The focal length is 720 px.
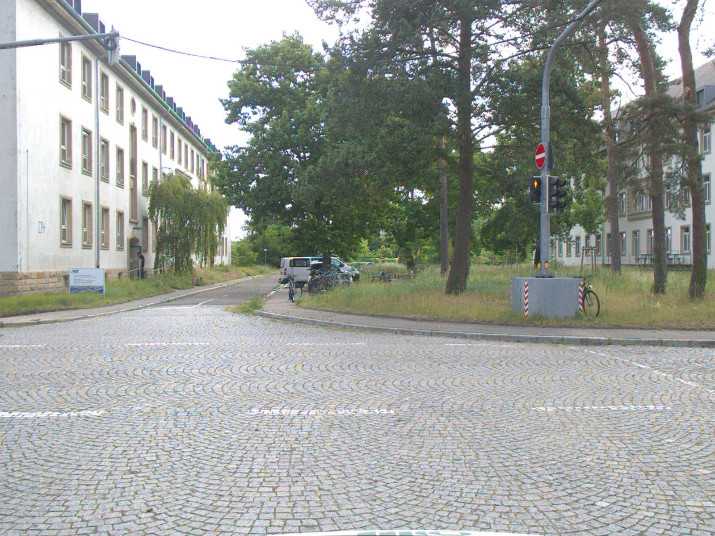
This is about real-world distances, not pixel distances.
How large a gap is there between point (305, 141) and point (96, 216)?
38.9ft

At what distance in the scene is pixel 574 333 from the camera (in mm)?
15327

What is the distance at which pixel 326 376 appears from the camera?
31.7ft

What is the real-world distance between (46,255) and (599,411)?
92.0ft

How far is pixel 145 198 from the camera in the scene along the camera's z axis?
4775cm

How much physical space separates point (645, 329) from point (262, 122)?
28796mm

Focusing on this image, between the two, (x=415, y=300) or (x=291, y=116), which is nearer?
(x=415, y=300)

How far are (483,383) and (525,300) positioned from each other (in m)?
8.50

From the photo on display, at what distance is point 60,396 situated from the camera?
8394mm

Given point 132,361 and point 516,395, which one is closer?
point 516,395

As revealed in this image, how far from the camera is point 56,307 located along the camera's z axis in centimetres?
2491

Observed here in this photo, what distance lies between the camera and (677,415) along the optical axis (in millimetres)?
7180

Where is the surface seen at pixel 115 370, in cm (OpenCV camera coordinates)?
(-341, 138, 1029)

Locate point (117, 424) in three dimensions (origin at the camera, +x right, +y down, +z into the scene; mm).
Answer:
(-2282, 1416, 6944)

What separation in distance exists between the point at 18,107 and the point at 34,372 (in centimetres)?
2086

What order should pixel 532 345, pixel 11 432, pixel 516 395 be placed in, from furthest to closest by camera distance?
pixel 532 345 > pixel 516 395 > pixel 11 432

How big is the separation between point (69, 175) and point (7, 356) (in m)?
23.3

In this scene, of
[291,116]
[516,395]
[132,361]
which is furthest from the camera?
[291,116]

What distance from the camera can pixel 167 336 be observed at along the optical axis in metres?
15.2

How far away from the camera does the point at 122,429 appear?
6.70 metres

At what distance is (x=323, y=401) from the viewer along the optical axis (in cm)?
803

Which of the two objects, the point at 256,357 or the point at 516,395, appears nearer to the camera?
the point at 516,395

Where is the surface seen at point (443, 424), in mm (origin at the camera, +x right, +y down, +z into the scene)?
(831, 1434, 6918)
